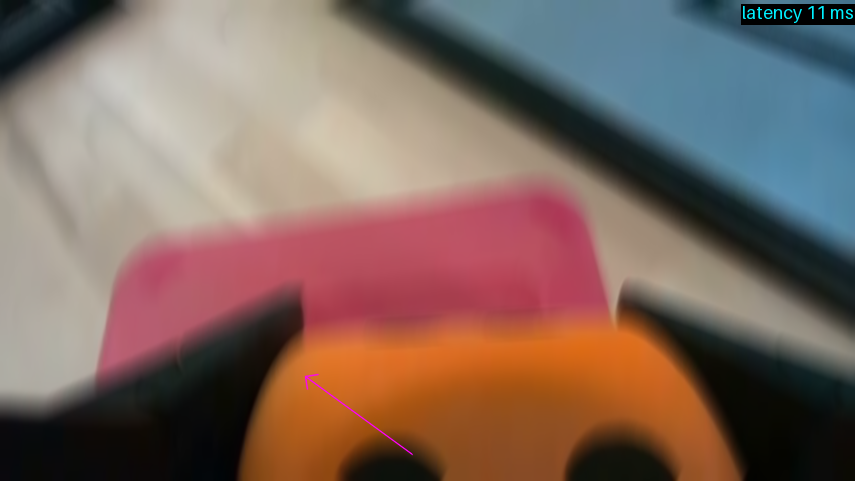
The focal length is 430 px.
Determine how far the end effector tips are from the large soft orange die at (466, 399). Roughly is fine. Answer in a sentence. The distance separating the large soft orange die at (466, 399) from the fingertips is 2 inches.
